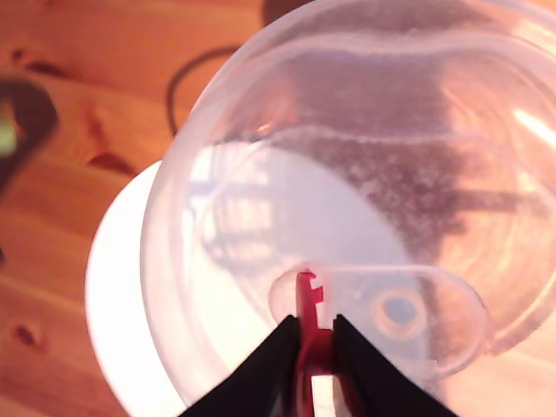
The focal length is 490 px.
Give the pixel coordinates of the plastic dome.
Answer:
[386,181]

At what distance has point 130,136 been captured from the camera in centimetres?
30.2

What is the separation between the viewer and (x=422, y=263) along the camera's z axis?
23.4 cm

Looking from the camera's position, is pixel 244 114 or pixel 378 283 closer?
pixel 244 114

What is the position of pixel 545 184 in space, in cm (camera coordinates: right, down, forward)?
(12.3, -1.1, 22.2)

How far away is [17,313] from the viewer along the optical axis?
0.352 m

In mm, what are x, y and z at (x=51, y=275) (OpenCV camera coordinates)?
(-150, 45, 337)

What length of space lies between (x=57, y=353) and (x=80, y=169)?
130 mm

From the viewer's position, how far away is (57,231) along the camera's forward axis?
330mm

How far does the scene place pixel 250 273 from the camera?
216mm

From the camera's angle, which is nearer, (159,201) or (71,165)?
(159,201)

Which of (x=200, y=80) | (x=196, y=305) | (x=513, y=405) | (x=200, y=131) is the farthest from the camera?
(x=200, y=80)

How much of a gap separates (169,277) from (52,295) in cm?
16.9

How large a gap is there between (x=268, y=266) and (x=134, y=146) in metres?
0.133

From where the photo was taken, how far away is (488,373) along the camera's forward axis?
24.6cm

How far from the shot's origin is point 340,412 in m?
0.107

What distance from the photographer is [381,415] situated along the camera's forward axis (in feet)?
0.261

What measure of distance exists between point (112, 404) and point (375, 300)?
211mm
